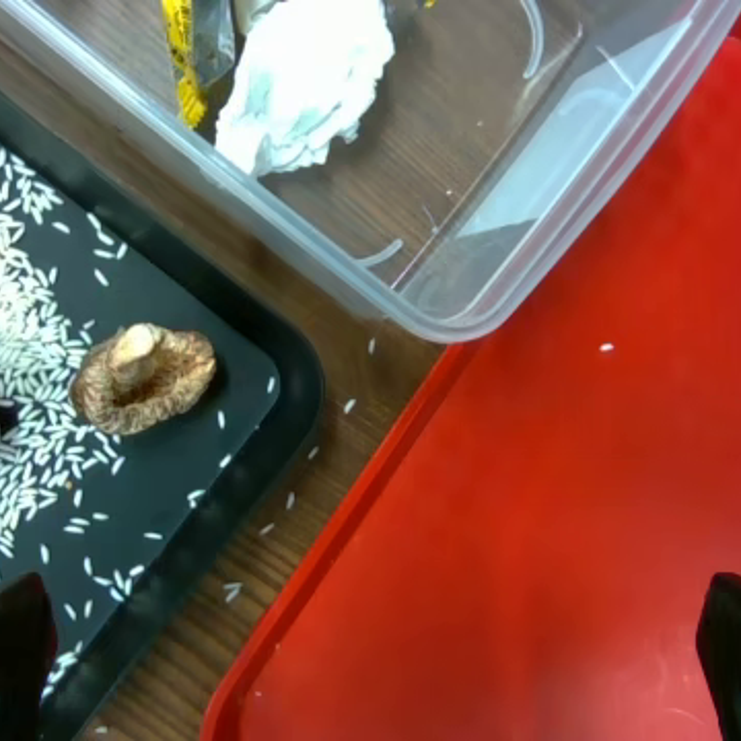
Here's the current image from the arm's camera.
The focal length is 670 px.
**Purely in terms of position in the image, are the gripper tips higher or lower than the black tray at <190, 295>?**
Lower.

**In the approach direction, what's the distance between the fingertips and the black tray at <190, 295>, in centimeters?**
16.0

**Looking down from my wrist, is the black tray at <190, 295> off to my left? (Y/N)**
Y.

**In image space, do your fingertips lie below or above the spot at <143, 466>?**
Below.

